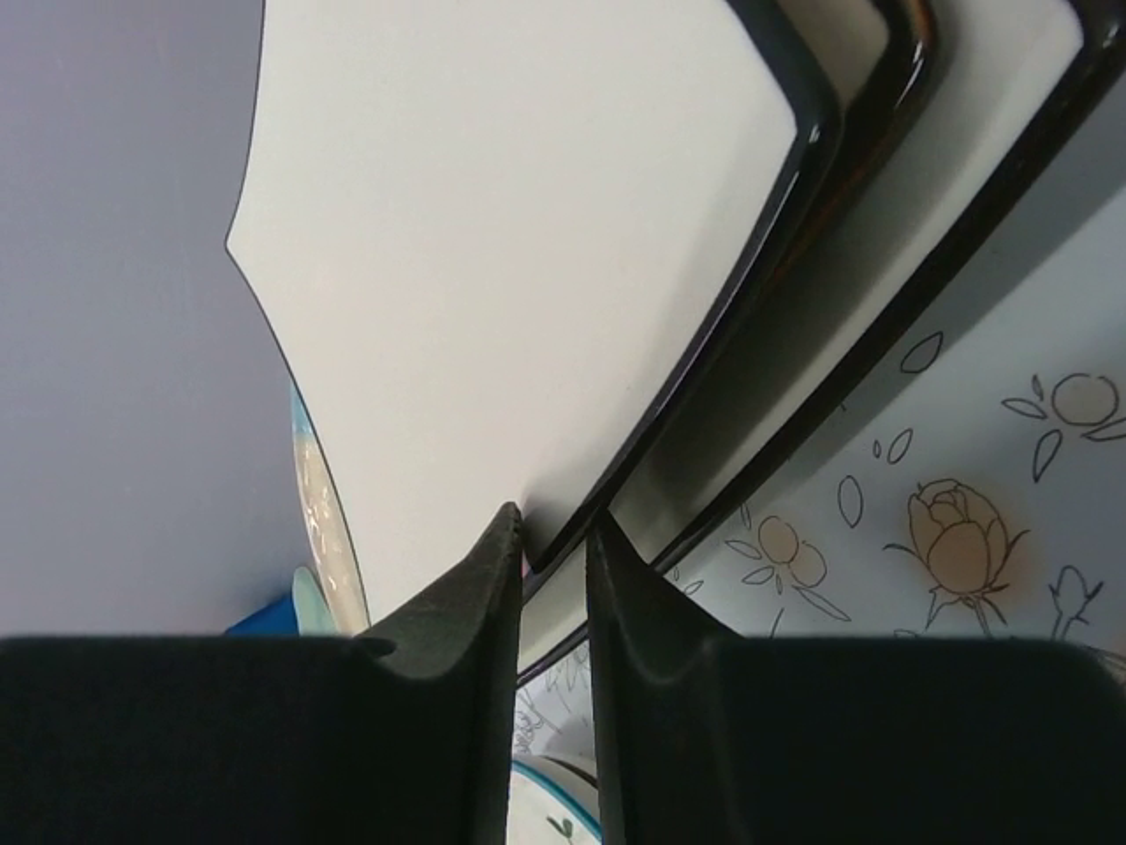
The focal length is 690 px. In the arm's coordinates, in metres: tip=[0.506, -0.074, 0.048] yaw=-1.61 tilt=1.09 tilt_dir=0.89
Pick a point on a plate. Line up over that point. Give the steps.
Plate: at (1026, 66)
Where the gripper would land: (574, 514)
Gap right in the picture ≈ 0.067 m
Gap up in the picture ≈ 0.082 m
Picture right, in the arm's axes = (cos(yaw), sin(yaw)) = (cos(-1.61), sin(-1.61)) = (-0.039, -0.999)
Picture up, in the arm's axes = (-sin(yaw), cos(yaw)) = (0.999, -0.039)
Move = gap right × picture right + gap up × picture up = 0.067 × (-0.039, -0.999) + 0.082 × (0.999, -0.039) = (0.079, -0.070) m
Goal = tip + move = (0.506, -0.074) + (0.079, -0.070) = (0.585, -0.144) m
Distance to move = √(0.079² + (-0.070)²) = 0.106 m
Lined up already (within 0.02 m)? 0.106 ≥ 0.02, so no
